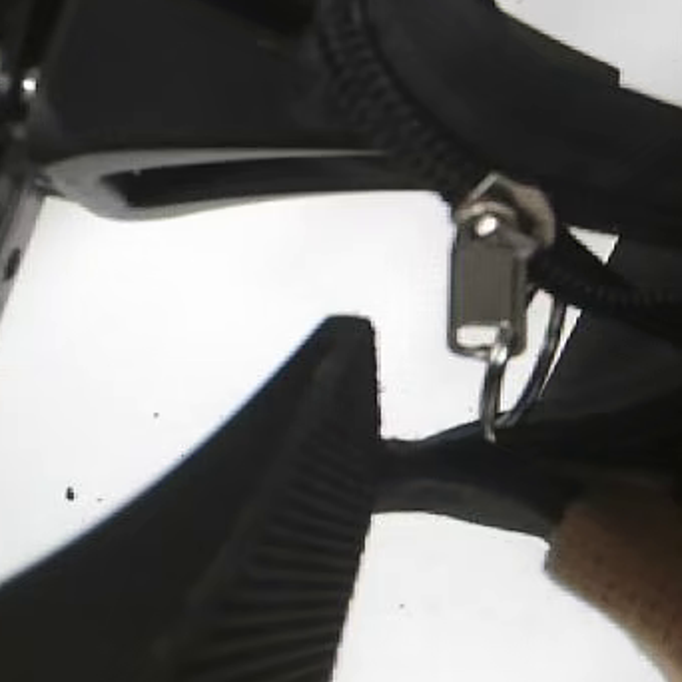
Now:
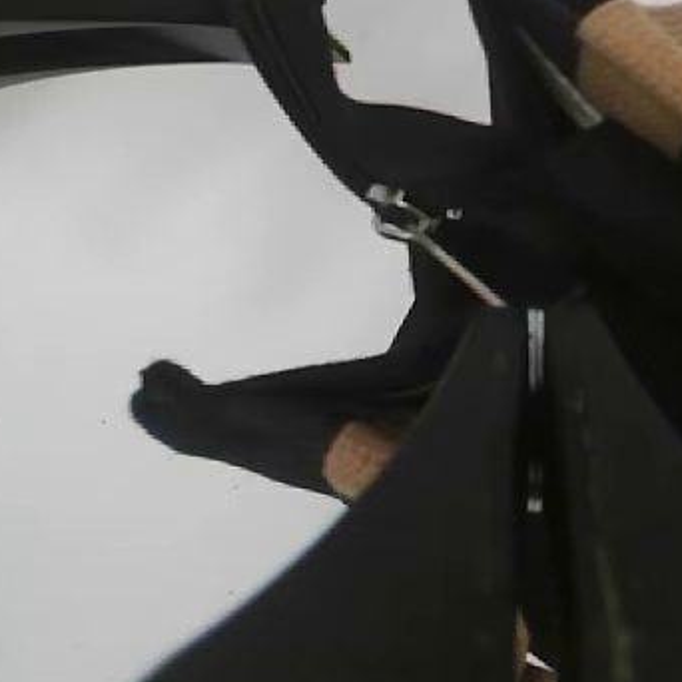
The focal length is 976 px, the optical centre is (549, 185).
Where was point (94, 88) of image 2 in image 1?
hidden
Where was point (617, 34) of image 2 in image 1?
out of view
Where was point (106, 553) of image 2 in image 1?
hidden
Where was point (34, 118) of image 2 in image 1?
hidden
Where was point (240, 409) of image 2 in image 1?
[433, 480]
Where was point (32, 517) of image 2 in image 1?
hidden
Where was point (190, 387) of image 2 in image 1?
[373, 450]
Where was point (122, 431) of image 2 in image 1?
hidden
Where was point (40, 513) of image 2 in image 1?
hidden
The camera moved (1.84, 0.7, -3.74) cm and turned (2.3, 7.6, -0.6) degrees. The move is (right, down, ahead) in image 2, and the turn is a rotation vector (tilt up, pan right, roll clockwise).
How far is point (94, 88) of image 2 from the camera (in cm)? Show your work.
In image 1: hidden, so can't triangulate
Depth by eye: about 38.4 cm
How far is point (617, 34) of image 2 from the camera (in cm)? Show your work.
In image 1: out of view, so can't triangulate
Depth by eye: about 16.9 cm
